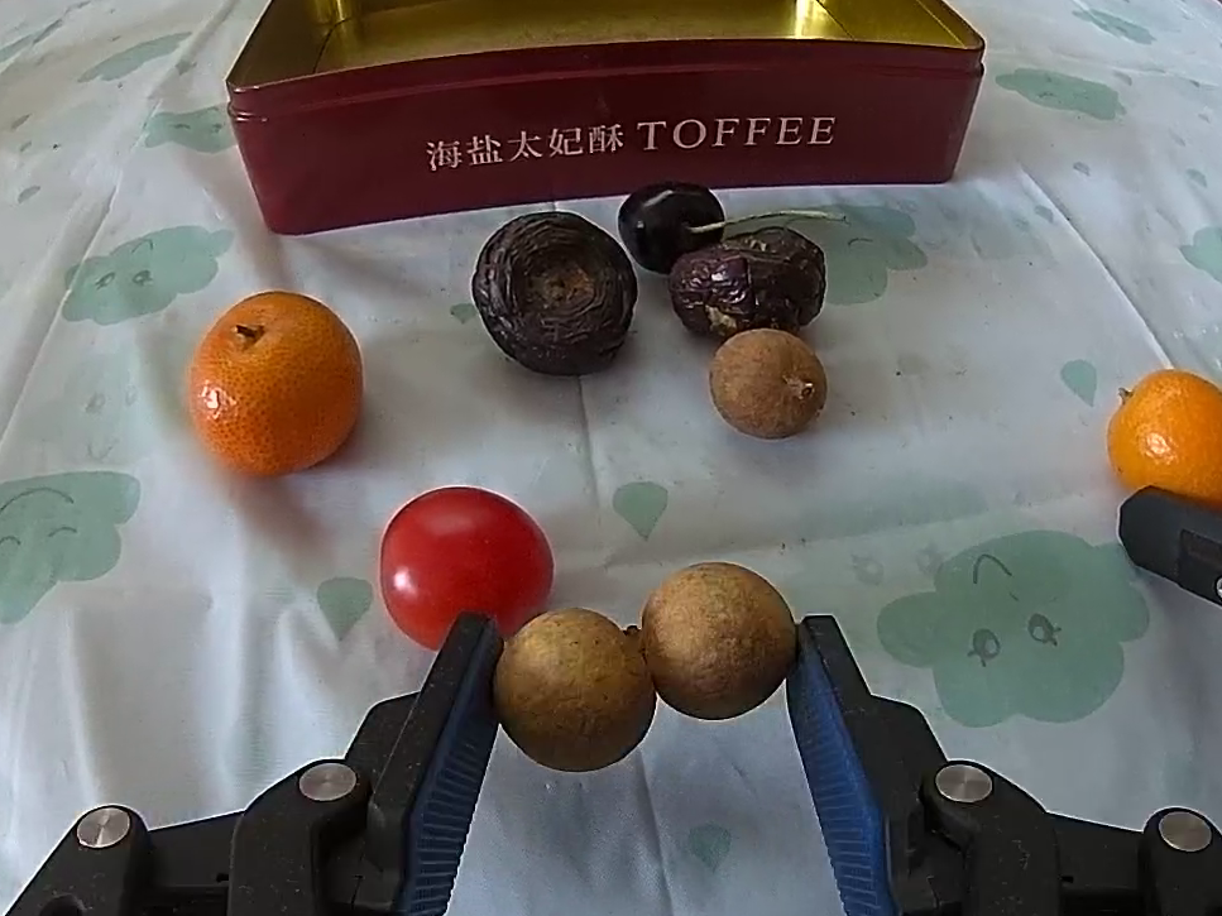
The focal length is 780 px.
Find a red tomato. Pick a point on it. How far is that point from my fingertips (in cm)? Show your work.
Where the fingertips would meet: at (643, 633), depth ≈ 13.1 cm
Red tomato: at (459, 547), depth ≈ 12.9 cm
Forward = object depth - fingertip depth = 12.9 - 13.1 = -0.2 cm
Right of the fingertips ≈ -3.1 cm
Down from the fingertips ≈ -1.5 cm
Total distance = sqrt(forward^2 + right^2 + down^2) = sqrt((-0.2)^2 + (-3.1)^2 + (-1.5)^2) = 3.4 cm
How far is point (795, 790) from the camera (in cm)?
12.7
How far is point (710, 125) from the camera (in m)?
0.21
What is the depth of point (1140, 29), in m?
0.39
